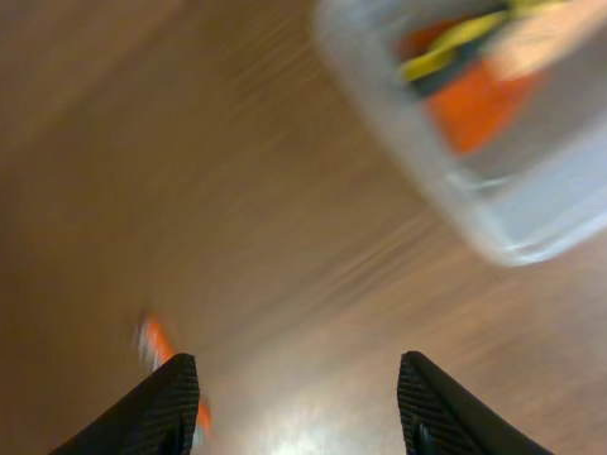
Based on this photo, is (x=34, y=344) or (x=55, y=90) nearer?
(x=55, y=90)

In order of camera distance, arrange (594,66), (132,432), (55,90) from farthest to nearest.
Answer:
1. (55,90)
2. (594,66)
3. (132,432)

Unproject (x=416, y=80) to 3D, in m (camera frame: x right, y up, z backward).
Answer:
(0.075, 0.098, -0.272)

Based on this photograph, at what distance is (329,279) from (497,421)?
0.289 meters

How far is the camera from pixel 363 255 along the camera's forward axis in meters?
0.342

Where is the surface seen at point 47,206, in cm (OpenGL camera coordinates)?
(-22.9, 1.9, -36.4)

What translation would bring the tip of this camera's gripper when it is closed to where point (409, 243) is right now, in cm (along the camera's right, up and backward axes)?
(8.8, 2.1, -24.0)

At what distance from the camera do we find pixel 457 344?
352 mm

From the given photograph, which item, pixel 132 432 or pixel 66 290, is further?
pixel 66 290

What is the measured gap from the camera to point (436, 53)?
0.876 ft

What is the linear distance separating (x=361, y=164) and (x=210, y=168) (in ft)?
0.404

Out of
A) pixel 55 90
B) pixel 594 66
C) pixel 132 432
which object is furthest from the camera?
pixel 55 90

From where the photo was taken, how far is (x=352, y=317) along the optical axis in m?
0.356

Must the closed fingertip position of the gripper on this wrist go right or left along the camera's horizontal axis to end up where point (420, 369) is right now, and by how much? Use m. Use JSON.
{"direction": "right", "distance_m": 0.025}

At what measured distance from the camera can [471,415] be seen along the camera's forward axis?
64 mm

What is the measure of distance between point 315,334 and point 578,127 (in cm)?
26.3

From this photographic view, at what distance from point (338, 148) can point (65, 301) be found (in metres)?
0.292

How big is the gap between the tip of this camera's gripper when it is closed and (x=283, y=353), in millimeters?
288

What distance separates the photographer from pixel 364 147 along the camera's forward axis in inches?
12.66

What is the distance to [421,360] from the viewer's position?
0.085m

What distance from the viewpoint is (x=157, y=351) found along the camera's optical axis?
386mm

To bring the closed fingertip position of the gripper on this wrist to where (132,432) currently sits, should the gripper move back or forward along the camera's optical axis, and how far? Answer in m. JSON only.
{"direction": "back", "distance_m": 0.035}

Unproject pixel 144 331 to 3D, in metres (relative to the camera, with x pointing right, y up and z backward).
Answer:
(-0.149, -0.098, -0.383)

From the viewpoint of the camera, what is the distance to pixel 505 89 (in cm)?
28.9

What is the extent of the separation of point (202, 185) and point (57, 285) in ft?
0.578

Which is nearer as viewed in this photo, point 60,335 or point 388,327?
point 388,327

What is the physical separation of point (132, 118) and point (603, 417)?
0.476 m
